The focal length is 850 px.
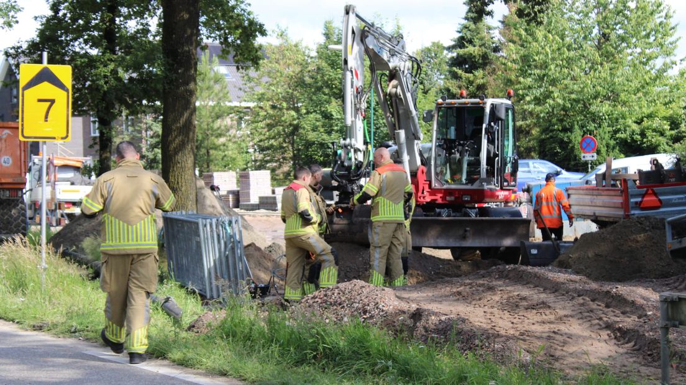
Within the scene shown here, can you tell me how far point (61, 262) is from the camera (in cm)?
1160

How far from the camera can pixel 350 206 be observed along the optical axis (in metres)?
14.4

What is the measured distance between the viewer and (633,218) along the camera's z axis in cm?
1219

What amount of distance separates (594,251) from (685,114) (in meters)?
17.6

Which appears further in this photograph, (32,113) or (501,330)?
(32,113)

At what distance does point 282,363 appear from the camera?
6.83m

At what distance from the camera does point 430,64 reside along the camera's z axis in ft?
201

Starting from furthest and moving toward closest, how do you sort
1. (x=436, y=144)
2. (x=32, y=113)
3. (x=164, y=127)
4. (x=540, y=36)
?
(x=540, y=36), (x=436, y=144), (x=164, y=127), (x=32, y=113)

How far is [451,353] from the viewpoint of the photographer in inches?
253

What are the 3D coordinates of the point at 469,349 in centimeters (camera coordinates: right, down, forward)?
(97, 120, 653)

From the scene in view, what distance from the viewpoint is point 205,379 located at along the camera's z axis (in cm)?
666

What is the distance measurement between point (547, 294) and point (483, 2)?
29.7 feet

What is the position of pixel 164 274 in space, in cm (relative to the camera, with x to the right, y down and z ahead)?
(-238, 110, 1131)

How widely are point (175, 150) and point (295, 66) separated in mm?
39548

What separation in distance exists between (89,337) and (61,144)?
1797 inches

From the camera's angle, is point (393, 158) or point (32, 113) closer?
point (32, 113)

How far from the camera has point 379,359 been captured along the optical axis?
254 inches

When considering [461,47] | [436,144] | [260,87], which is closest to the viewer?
[436,144]

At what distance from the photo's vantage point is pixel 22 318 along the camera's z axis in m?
9.35

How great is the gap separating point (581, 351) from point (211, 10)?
502 inches

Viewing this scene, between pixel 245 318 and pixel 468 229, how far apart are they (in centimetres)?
729

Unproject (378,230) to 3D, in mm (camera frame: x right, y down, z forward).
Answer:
(448, 480, 10852)

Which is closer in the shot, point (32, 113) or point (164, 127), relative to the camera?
point (32, 113)
